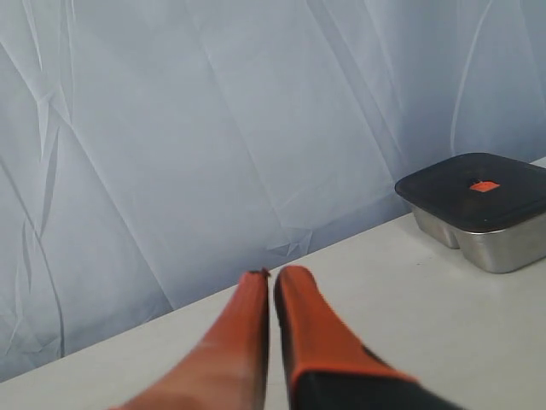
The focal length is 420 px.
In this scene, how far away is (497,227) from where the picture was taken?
45.7cm

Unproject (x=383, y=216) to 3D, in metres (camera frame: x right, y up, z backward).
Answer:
(0.198, -0.050, -0.748)

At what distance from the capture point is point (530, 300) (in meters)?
0.43

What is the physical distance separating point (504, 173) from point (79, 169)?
64.4cm

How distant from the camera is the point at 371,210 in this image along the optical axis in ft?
2.44

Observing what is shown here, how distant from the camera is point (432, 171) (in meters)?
0.66

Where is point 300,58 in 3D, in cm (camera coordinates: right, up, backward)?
(4.5, 20.5, -66.6)

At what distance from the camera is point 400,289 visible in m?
0.53

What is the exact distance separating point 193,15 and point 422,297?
1.681ft

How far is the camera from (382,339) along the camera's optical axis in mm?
457

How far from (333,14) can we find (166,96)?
0.29 meters

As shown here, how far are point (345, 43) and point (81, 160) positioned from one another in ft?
1.54

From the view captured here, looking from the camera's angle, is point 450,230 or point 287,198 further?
point 287,198

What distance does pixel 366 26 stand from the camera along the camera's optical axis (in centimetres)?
65.5

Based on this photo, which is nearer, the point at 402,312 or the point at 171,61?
the point at 402,312

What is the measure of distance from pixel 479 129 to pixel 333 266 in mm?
342

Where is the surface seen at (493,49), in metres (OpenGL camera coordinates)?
(0.351, 0.219, -0.673)

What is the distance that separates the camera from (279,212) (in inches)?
29.13

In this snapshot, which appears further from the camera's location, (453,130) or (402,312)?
(453,130)

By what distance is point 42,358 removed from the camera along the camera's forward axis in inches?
31.95

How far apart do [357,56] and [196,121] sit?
10.96 inches
